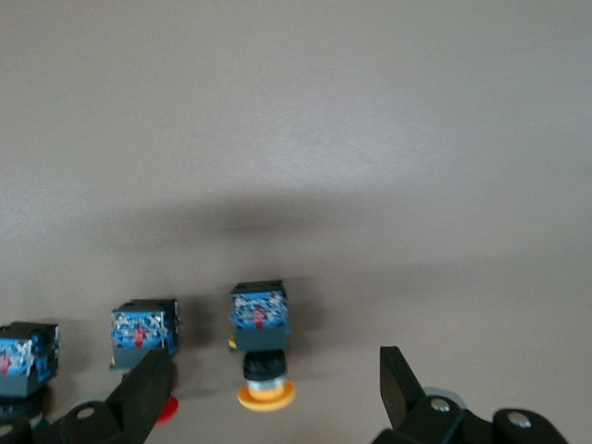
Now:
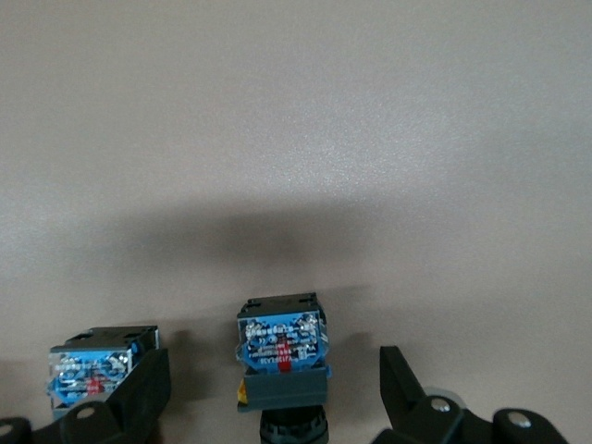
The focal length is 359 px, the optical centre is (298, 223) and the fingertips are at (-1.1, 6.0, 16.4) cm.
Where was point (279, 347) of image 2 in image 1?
[256, 313]
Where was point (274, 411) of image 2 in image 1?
[252, 352]
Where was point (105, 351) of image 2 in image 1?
[146, 312]
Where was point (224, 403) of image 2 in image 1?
[220, 346]
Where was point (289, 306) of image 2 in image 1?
[264, 288]
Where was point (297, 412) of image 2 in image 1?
[266, 352]
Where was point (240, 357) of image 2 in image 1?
[231, 318]
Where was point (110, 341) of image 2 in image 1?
[148, 307]
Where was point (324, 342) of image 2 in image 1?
[284, 311]
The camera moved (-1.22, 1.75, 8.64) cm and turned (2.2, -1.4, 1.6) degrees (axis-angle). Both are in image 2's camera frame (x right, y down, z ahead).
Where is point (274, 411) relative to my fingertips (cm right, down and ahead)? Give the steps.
In image 1: (252, 352)
Lens distortion: small
With the camera's turn undone = (252, 352) rotated by (-2.2, 1.4, -1.6) degrees = (264, 369)
Disparity in y = 369 - 411 = -42 px
Pixels from centre = 369 - 223 = 146 px
Depth = (focal length · move down - pixels from centre · move ahead) / disparity = (359 · 1.75 - 146 · 8.64) / (-42) = (628.25 - 1261.44) / (-42) = -633.19 / (-42) = 15.1 cm
Right of the camera = (x - centre x) · depth / focal length = (274 - 298) · 15.1 / 359 = -1.0 cm
Down from the camera = (y - centre y) · depth / focal length = (411 - 223) · 15.1 / 359 = 7.9 cm
Offset = (right, down, depth) - fingertips = (-1.0, 7.9, 15.1) - (-1.1, 6.0, 16.4) = (0.1, 1.9, -1.3) cm
If I closed now, would that point be between the fingertips? maybe
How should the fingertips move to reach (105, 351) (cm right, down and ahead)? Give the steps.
In image 1: (146, 312)
Lens distortion: small
With the camera's turn undone = (146, 312) rotated by (-2.2, 1.4, -1.6) degrees = (157, 330)
Disparity in x = 157 - 105 = 52 px
Pixels from centre = 157 - 298 = -141 px
Depth = (focal length · move right - pixels from centre · move ahead) / disparity = (359 · (-1.22) - (-141) · 8.64) / 52 = (-437.98 - (-1218.24)) / 52 = 780.26 / 52 = 15.0 cm
Right of the camera = (x - centre x) · depth / focal length = (105 - 298) · 15.0 / 359 = -8.1 cm
Down from the camera = (y - centre y) · depth / focal length = (351 - 223) · 15.0 / 359 = 5.3 cm
Offset = (right, down, depth) - fingertips = (-8.1, 5.3, 15.0) - (-1.1, 6.0, 16.4) = (-7.0, -0.7, -1.4) cm
If I closed now, would that point be between the fingertips? no
